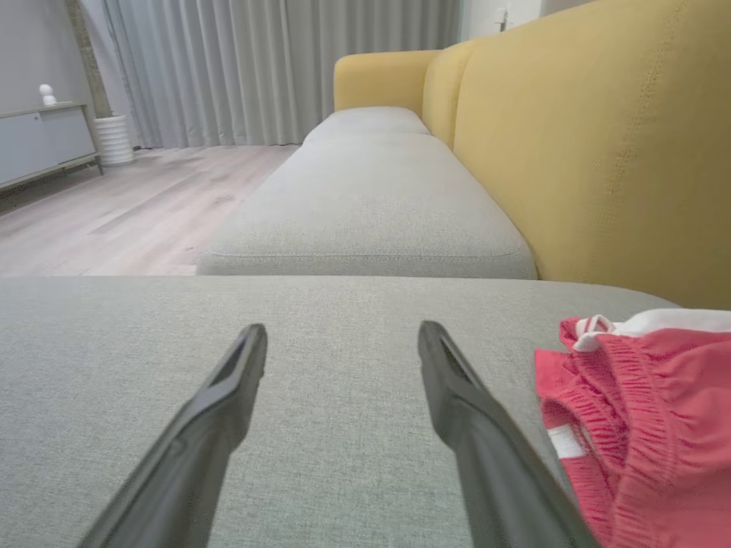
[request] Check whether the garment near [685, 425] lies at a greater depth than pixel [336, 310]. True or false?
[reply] false
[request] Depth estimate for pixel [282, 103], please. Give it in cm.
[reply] 340.5 cm
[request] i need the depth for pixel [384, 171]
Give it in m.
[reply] 0.885 m
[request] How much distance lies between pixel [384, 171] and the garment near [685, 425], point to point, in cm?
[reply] 78.4 cm
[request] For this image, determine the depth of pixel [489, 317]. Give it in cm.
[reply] 35.0 cm
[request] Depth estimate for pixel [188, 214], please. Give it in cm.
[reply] 180.1 cm
